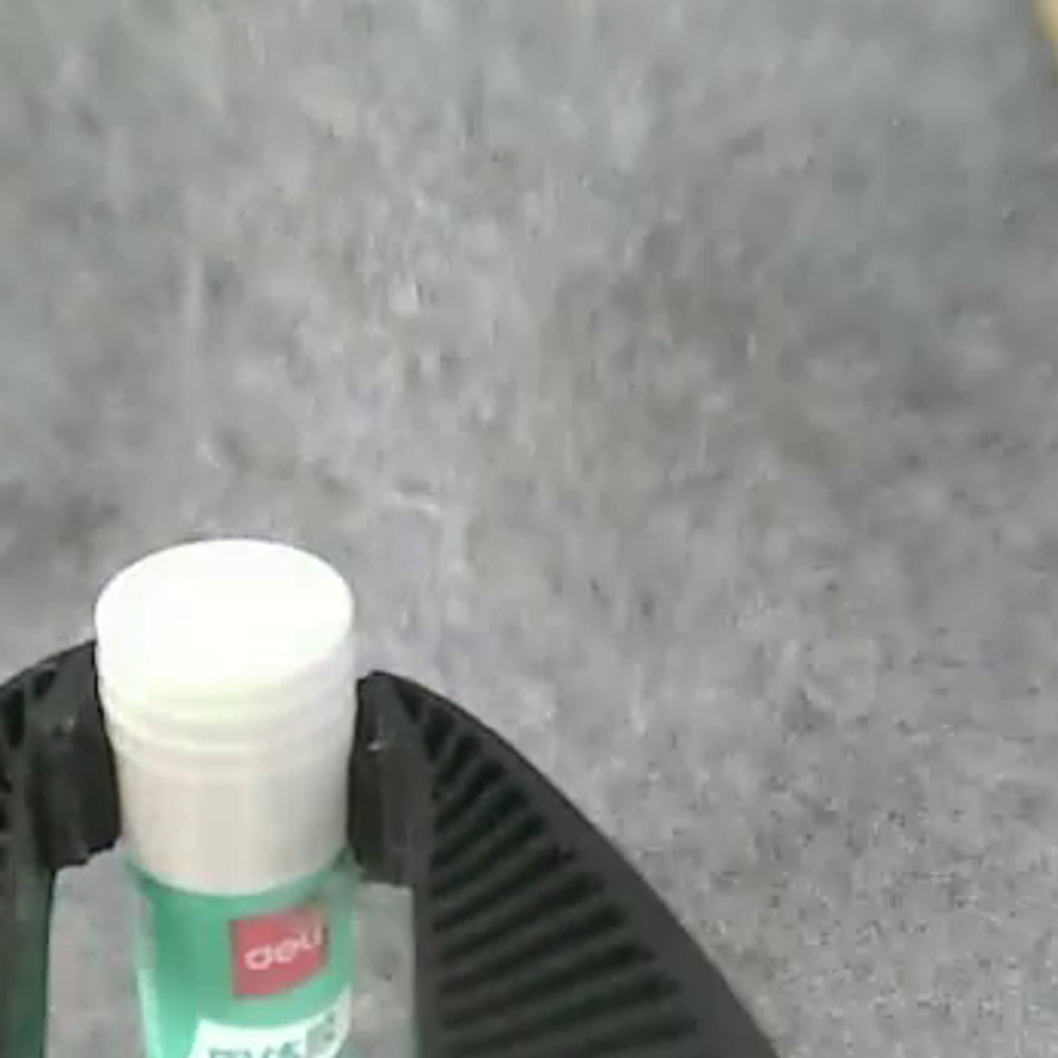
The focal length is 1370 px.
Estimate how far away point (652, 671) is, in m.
0.275
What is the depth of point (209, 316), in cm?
25.9
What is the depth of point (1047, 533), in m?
0.281
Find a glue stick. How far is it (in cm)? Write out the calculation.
Location: (221, 634)
Edge pixels: (136, 877), (353, 877)
Apparent size = 353 − 136 = 217 px
Physical size ≈ 2.0 cm
Distance = focal length × physical size / apparent size = 1370 × 2.0 / 217 = 12.6 cm
